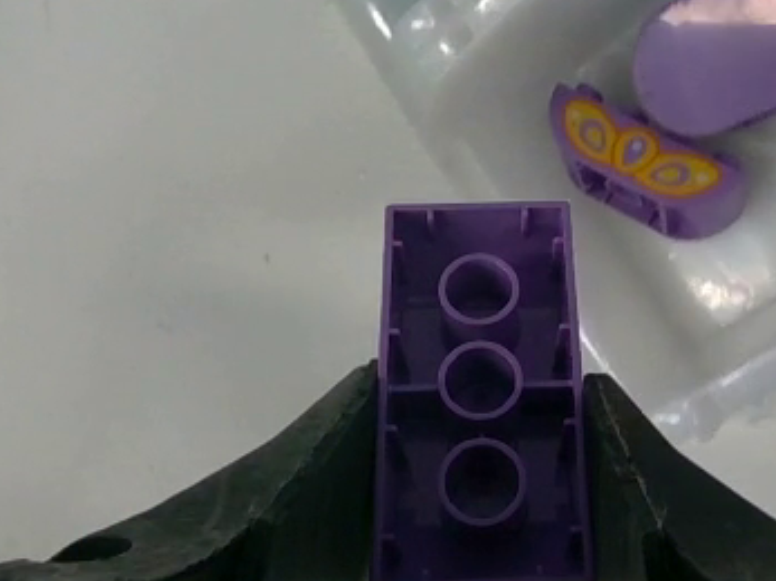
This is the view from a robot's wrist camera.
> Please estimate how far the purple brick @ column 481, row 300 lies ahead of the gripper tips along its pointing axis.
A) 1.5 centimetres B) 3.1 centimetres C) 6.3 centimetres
A
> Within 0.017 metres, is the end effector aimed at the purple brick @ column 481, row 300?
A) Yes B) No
A
